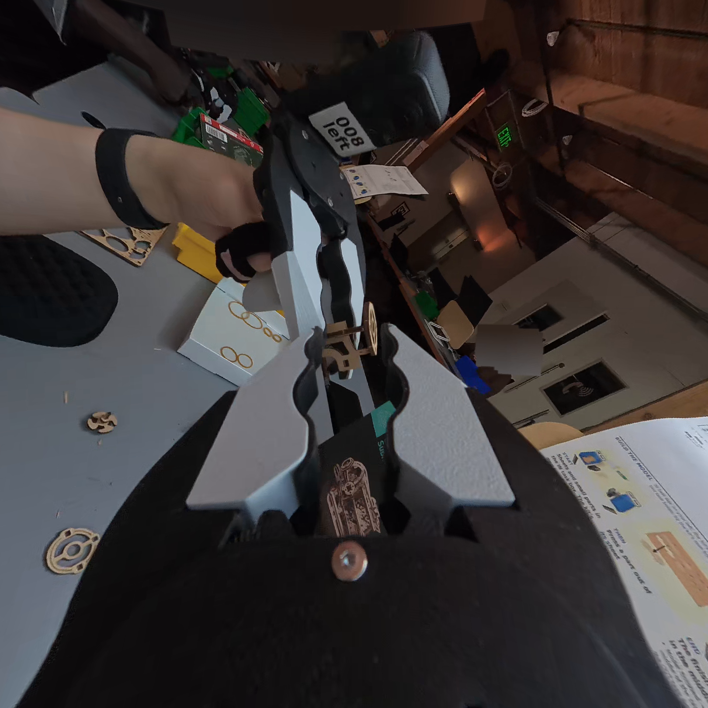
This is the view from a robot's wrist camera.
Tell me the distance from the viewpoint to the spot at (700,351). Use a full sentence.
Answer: From the viewpoint of this photo, the spot at (700,351) is 3.37 m away.
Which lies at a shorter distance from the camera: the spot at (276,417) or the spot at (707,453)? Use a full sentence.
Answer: Between the spot at (276,417) and the spot at (707,453), the one closer to the camera is the spot at (276,417).
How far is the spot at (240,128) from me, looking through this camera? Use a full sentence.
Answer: Measured from the camera, the spot at (240,128) is 1.25 m away.
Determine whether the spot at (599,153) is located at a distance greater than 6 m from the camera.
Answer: Nope.
